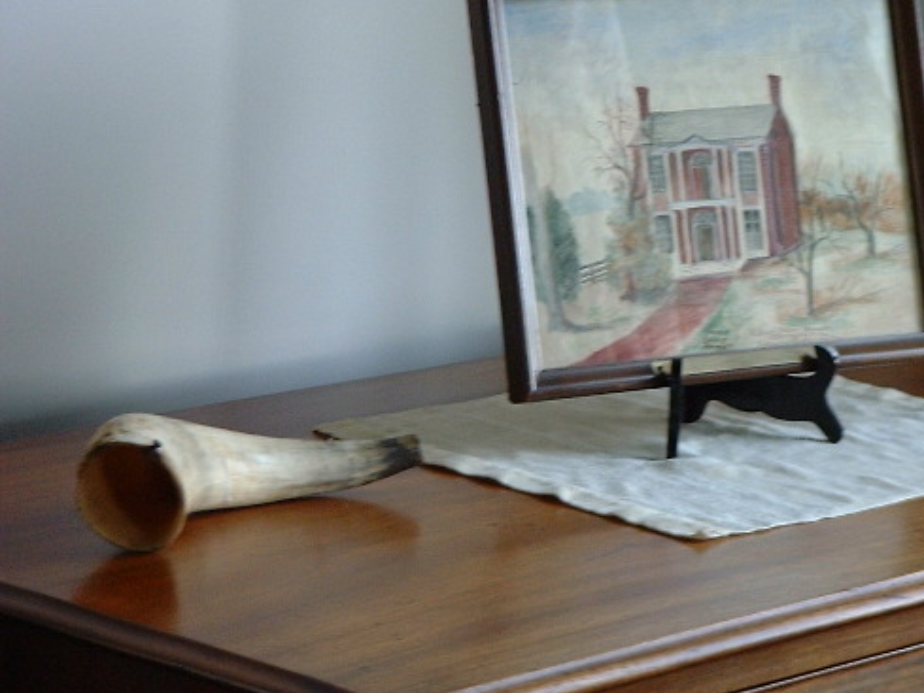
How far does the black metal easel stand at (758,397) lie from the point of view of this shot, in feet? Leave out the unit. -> 5.6
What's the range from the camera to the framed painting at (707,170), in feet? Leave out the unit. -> 5.6
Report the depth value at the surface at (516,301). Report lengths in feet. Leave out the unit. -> 5.3
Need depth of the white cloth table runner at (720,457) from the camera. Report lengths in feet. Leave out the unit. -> 5.5
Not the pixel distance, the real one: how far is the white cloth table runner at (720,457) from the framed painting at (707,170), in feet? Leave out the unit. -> 0.6
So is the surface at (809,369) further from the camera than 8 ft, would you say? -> no
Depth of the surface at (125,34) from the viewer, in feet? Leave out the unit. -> 5.7
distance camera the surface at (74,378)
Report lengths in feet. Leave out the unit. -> 5.7
